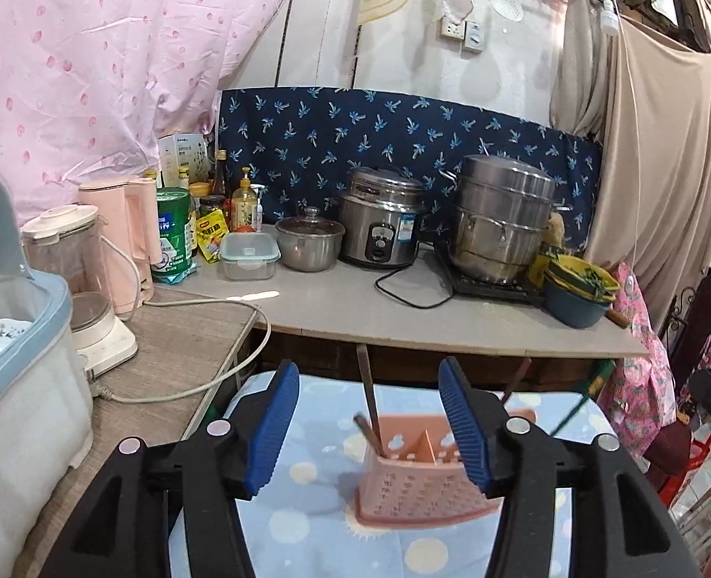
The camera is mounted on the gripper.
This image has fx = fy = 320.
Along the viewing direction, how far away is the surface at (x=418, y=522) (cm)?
~29.8 centimeters
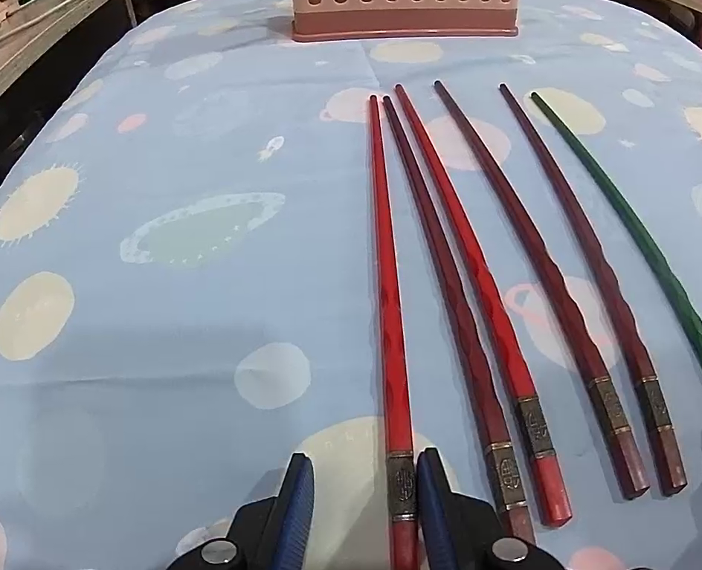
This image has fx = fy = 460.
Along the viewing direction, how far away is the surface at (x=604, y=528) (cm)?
~10.3 centimeters
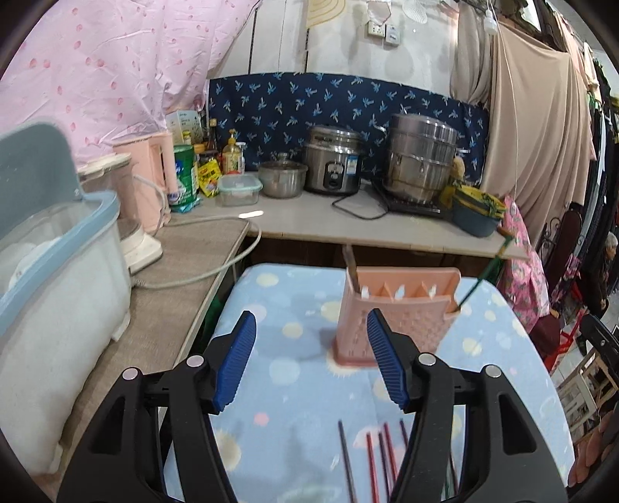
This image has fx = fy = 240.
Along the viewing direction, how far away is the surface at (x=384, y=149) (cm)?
~104.8 centimeters
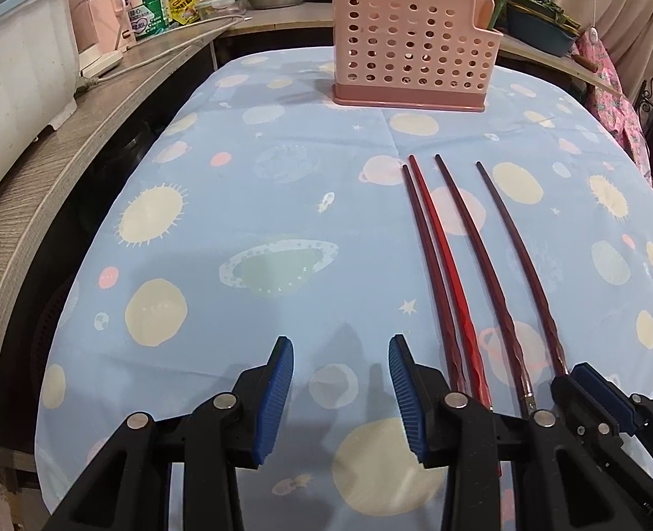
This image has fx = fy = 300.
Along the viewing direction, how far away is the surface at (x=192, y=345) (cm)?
~15.8 centimeters
